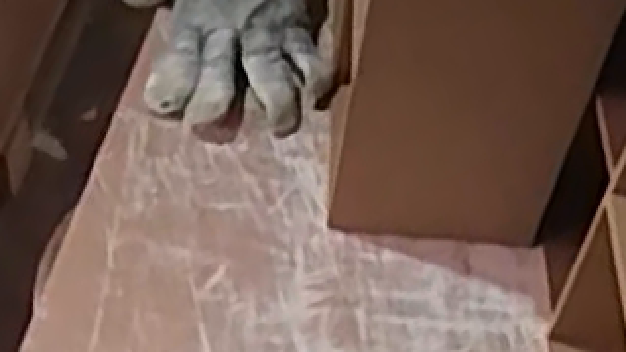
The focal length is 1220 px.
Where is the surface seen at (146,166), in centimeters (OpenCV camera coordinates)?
(-9.1, -0.5, 66.0)

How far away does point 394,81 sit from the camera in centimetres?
55.8

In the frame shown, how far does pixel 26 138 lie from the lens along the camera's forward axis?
1.593m

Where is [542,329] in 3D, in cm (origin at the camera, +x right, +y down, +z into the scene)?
(11.3, 7.6, 61.0)

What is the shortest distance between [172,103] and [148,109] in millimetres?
14

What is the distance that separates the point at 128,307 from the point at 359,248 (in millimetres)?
123

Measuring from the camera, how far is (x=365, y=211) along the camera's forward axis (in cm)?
63.0

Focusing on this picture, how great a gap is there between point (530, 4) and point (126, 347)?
24.5 cm

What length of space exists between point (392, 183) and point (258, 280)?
0.082 meters

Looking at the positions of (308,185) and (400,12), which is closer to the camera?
(400,12)

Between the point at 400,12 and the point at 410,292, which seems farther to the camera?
the point at 410,292

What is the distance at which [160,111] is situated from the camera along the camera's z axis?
68.1 centimetres

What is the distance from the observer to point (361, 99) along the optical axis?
57.2 cm

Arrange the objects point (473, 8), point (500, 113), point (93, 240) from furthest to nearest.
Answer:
point (93, 240) > point (500, 113) > point (473, 8)

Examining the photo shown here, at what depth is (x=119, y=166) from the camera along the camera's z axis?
656mm

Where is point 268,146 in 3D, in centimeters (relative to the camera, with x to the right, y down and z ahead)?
(-2.5, -1.6, 67.4)

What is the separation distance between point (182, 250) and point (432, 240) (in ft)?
0.428

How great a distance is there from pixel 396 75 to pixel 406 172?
0.215 ft

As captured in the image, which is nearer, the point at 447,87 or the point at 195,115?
the point at 447,87

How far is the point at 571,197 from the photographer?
612mm

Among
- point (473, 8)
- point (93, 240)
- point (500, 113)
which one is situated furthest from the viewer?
point (93, 240)

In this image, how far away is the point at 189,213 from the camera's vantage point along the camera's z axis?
633mm

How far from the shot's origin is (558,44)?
20.91 inches
